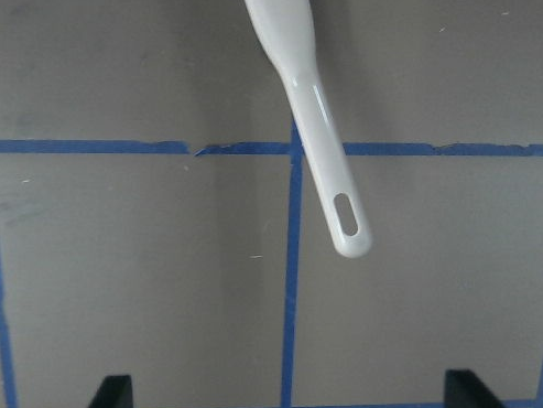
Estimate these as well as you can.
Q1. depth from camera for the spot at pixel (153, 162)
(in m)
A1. 0.388

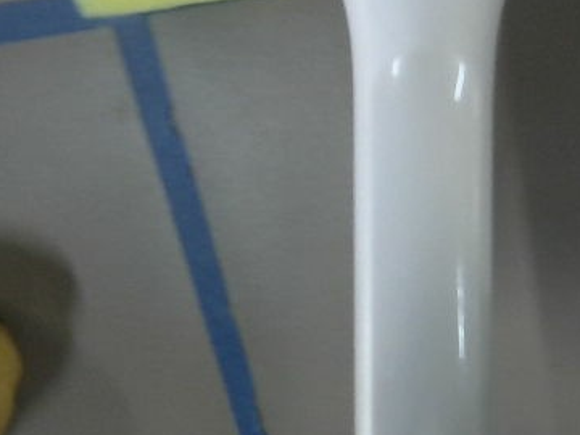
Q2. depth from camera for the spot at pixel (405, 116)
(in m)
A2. 0.118

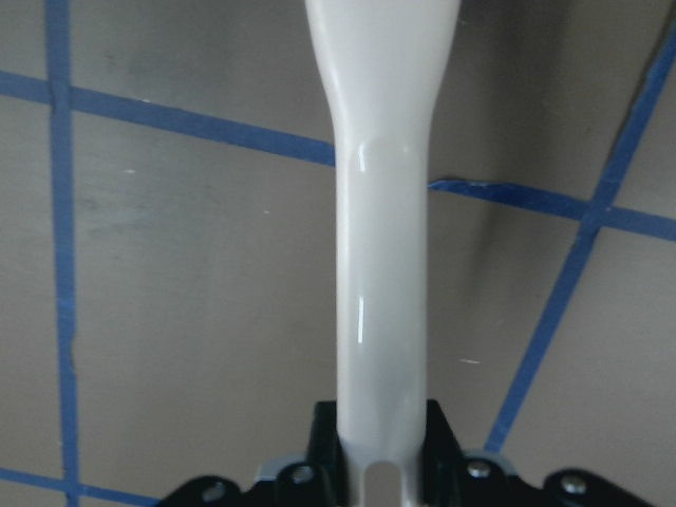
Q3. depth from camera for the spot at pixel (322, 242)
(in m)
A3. 0.231

